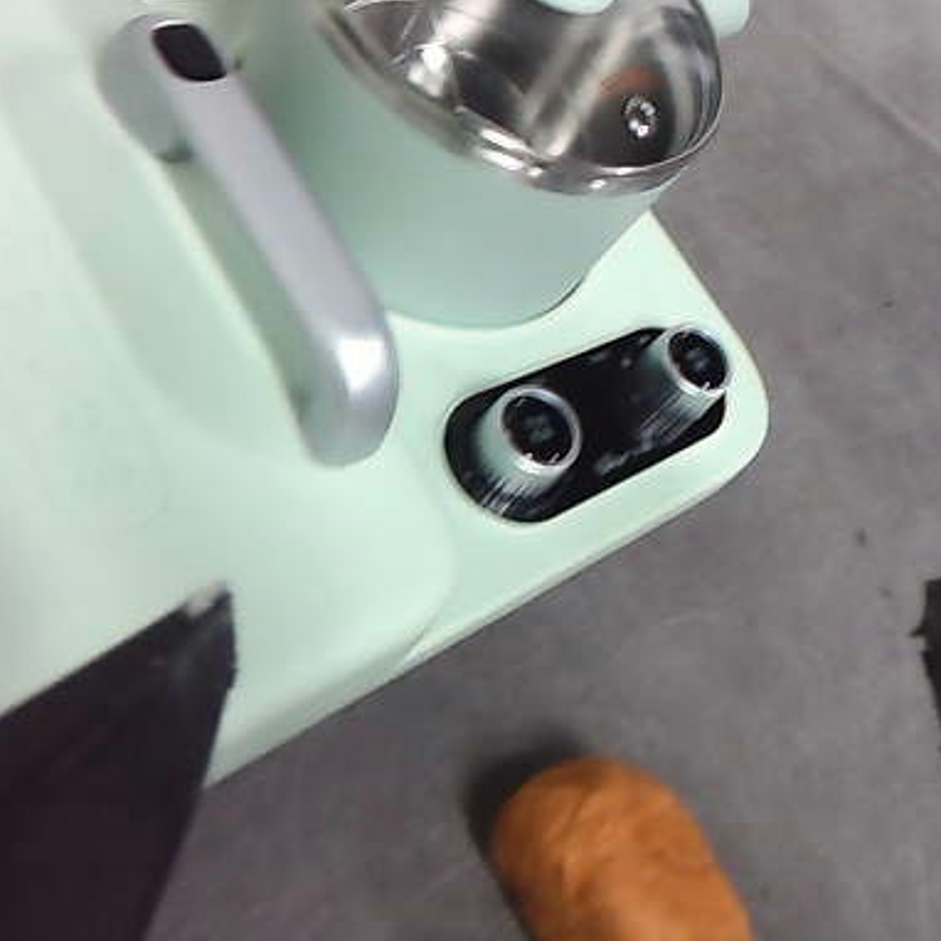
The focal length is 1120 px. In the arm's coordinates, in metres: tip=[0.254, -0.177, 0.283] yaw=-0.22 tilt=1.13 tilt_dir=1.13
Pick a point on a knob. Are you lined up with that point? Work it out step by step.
Knob: pixel (525, 434)
Where the gripper would land, going straight down: below the image
Error right in the image: about 0.059 m
Error up in the image: about 0.162 m
Image right, in the arm's axes = (cos(yaw), sin(yaw)) = (cos(-0.22), sin(-0.22)) = (0.976, -0.218)
Image up, in the arm's axes = (-sin(yaw), cos(yaw)) = (0.218, 0.976)
Move = error right * image right + error up * image up = 0.059 * (0.976, -0.218) + 0.162 * (0.218, 0.976) = (0.093, 0.145) m
Target = tip + move = (0.254, -0.177) + (0.093, 0.145) = (0.347, -0.032) m
Length of the move = sqrt(0.093^2 + 0.145^2) = 0.172 m
Lined up (within 0.02 m)? 0.172 >= 0.02, so no
